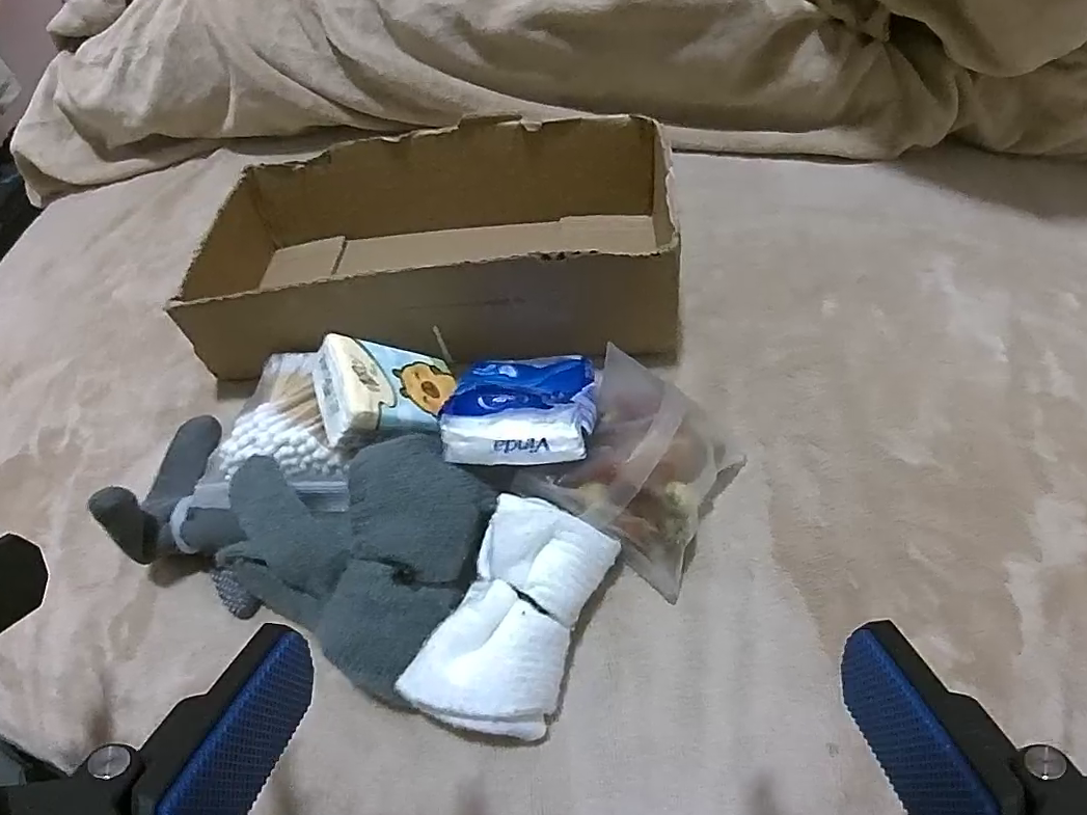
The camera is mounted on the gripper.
Input: Compared with 10 cm, is the sock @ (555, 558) narrower?
1: No
2: Yes
Output: 2: Yes
Input: In the frame, which way do you look from the cardboard box @ (504, 263) to find the blue tissue pack: down or up?
1: down
2: up
Output: 1: down
Input: Which way does the sock have to go in the picture to reach the blue tissue pack? Up or down?
1: down
2: up
Output: 2: up
